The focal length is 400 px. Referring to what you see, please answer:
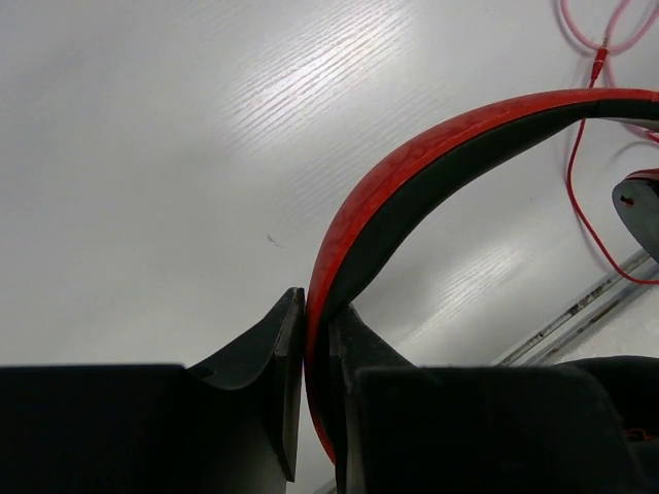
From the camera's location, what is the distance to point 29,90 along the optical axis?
0.282 meters

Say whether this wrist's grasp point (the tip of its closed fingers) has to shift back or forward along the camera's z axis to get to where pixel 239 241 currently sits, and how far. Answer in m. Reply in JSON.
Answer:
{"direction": "forward", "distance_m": 0.155}

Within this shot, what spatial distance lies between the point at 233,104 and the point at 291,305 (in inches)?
8.76

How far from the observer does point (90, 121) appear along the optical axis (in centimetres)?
28.8

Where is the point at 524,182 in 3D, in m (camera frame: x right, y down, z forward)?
(0.157, -0.057, 0.327)

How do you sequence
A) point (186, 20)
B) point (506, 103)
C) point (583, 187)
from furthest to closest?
1. point (583, 187)
2. point (186, 20)
3. point (506, 103)

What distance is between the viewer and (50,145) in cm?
28.6

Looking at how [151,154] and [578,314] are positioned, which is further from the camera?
[578,314]

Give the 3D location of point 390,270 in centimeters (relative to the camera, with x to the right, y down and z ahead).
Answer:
(4.6, 1.4, 31.9)

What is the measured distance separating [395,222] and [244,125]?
226 mm

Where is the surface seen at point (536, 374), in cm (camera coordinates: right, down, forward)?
(1.8, 1.0, 3.4)

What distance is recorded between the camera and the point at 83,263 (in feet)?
0.962

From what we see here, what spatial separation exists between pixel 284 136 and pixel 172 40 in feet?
0.345

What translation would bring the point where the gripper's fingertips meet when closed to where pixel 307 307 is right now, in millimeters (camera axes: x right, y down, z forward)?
(-1, 0, -32)

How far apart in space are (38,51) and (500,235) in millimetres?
370

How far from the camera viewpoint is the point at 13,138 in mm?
283

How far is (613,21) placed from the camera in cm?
32.6

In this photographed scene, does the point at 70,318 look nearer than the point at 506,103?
No

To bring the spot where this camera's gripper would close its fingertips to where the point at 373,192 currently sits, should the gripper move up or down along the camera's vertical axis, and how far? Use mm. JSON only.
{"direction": "up", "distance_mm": 32}

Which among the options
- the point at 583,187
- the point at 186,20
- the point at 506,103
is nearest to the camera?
the point at 506,103

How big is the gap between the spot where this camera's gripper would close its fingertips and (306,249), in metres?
0.163

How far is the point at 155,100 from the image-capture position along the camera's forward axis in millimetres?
292

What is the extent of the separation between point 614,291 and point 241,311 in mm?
313

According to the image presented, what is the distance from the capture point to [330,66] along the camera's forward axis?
0.304 m

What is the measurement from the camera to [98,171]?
290mm

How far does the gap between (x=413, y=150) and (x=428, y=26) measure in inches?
10.07

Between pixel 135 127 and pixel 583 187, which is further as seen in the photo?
pixel 583 187
